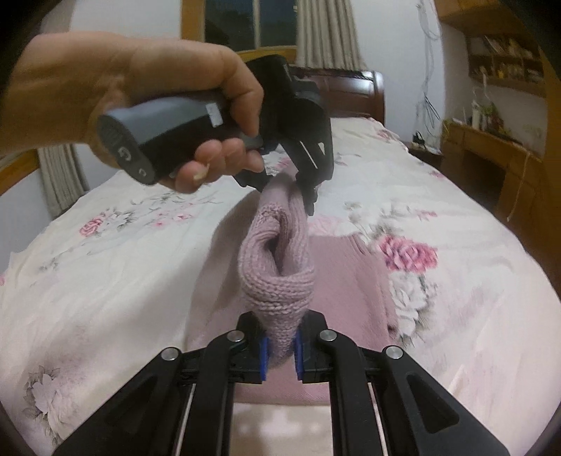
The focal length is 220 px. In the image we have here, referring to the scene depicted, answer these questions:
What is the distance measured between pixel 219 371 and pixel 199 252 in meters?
0.374

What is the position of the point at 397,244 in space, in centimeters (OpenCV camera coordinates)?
(21.1, 0.9, 34.6)

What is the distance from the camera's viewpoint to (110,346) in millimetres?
215

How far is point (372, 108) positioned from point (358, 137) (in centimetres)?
58.3

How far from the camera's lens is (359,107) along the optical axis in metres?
1.403

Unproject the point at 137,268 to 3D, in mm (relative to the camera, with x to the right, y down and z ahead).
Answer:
(-288, 58, 364)

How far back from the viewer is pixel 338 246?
14.27 inches

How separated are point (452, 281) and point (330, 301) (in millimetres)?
206

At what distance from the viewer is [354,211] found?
0.460 meters

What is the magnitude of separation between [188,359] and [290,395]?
15.7 cm

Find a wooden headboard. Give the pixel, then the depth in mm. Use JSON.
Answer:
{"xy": [350, 91], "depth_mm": 1360}

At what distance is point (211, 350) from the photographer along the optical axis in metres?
0.069

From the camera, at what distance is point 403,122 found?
148.6 cm

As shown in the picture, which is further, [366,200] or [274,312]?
[366,200]

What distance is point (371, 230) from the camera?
1.298ft

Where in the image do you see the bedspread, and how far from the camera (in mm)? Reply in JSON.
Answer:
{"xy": [105, 280], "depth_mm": 322}

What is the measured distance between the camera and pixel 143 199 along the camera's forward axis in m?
0.634

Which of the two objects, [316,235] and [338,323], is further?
[316,235]

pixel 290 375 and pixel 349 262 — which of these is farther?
pixel 349 262

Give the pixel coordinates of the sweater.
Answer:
[276,274]
